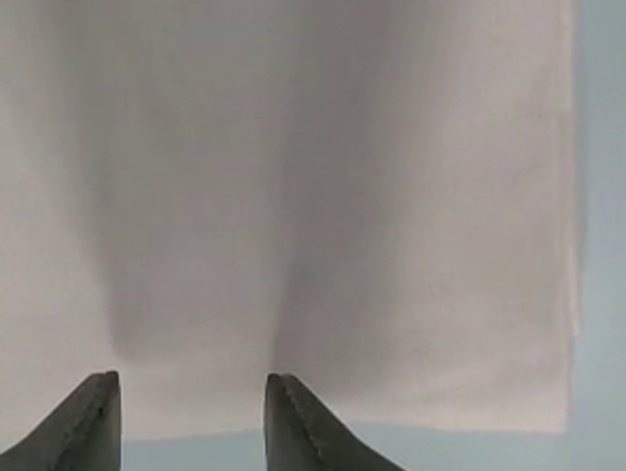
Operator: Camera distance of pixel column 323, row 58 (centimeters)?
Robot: 13.5 centimetres
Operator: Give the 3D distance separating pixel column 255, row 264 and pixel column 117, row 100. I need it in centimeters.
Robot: 4.1 centimetres
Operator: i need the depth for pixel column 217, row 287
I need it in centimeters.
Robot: 15.8 centimetres
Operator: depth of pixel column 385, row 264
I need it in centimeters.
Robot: 15.8 centimetres
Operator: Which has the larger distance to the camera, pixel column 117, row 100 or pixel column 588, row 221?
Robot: Pixel column 588, row 221
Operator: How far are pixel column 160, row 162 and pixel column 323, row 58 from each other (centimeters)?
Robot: 3.4 centimetres
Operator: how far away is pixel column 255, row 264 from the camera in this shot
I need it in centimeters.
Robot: 15.6 centimetres
